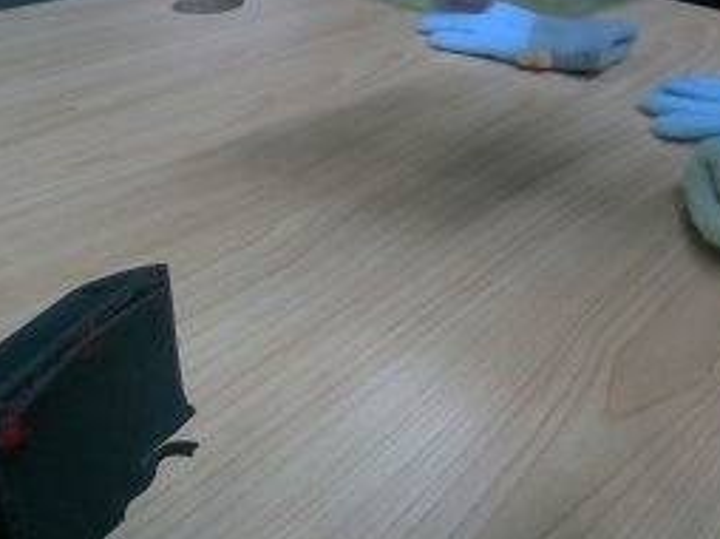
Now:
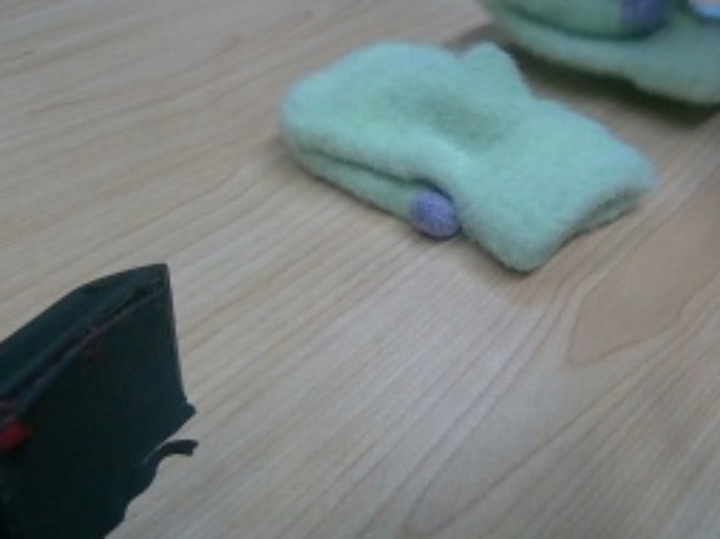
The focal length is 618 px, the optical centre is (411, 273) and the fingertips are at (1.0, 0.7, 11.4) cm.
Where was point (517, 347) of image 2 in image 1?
[557, 399]
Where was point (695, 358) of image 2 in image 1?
out of view
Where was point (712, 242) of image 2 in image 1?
out of view
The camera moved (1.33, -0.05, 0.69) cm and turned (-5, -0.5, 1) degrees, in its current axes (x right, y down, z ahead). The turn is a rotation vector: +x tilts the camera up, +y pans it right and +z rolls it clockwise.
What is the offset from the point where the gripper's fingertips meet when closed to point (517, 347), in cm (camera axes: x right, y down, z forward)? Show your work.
Match in image 1: (557, 399)
Lens distortion: small
Corrected for the turn = (557, 399) rotated by (5, 0.5, -1) degrees = (562, 341)
Disparity in x = 562 - 517 = 45 px
Pixels from centre = 562 - 411 = 151 px
Depth = (focal length * move right - pixels from centre * move ahead) / disparity = (618 * 1.33 - 151 * 0.69) / 45 = (821.94 - 104.19) / 45 = 717.75 / 45 = 15.9 cm
Right of the camera = (x - centre x) * depth / focal length = (517 - 411) * 15.9 / 618 = 2.7 cm
Down from the camera = (y - centre y) * depth / focal length = (347 - 273) * 15.9 / 618 = 1.9 cm
Offset = (right, down, depth) - fingertips = (2.7, 1.9, 15.9) - (1.0, 0.7, 11.4) = (1.7, 1.2, 4.5) cm
Between the fingers? no
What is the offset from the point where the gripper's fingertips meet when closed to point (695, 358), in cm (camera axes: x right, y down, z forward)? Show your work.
Match in image 1: out of view, so can't triangulate
Estimated depth: about 15.5 cm
Right of the camera = (x - centre x) * depth / focal length = (695 - 411) * 15.5 / 618 = 7.1 cm
Down from the camera = (y - centre y) * depth / focal length = (358 - 273) * 15.5 / 618 = 2.1 cm
Offset = (right, down, depth) - fingertips = (7.1, 2.1, 15.5) - (1.0, 0.7, 11.4) = (6.1, 1.4, 4.1) cm
Between the fingers? no
